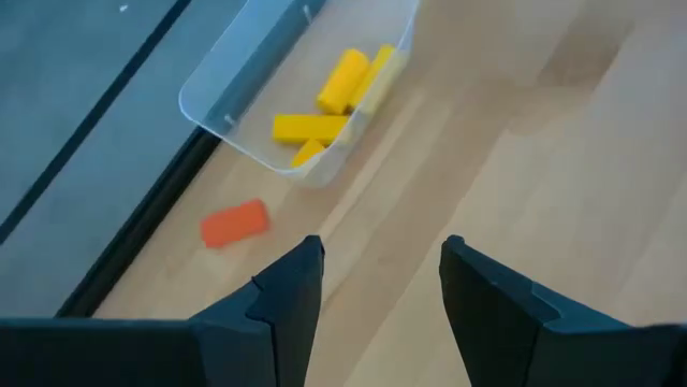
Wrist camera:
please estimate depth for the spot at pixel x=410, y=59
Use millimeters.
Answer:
about 364 millimeters
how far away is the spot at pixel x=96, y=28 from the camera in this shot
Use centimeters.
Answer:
about 162.9 centimeters
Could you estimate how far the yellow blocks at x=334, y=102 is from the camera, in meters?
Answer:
about 0.329 meters
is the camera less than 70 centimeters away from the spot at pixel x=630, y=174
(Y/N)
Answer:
Y
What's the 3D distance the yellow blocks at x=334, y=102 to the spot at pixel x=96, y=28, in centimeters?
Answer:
about 189.1 centimeters
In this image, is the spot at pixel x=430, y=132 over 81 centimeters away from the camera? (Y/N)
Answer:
N
